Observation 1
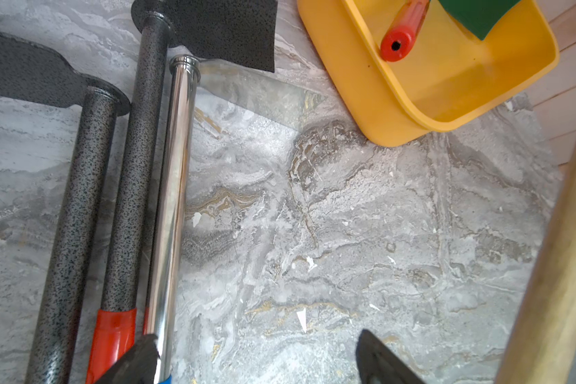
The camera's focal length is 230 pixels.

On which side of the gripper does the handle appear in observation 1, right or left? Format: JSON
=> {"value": "right"}
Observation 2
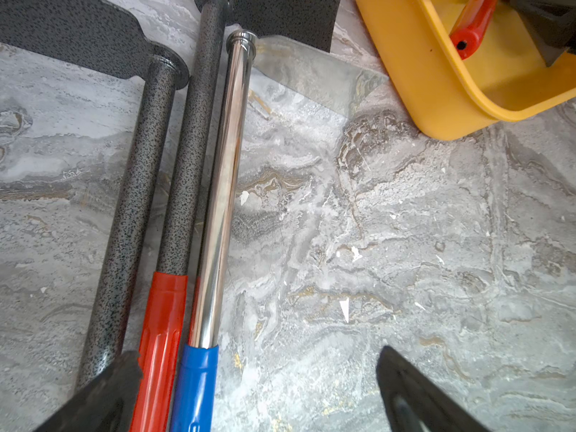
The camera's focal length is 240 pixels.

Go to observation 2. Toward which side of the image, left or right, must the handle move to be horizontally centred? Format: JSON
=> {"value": "right"}
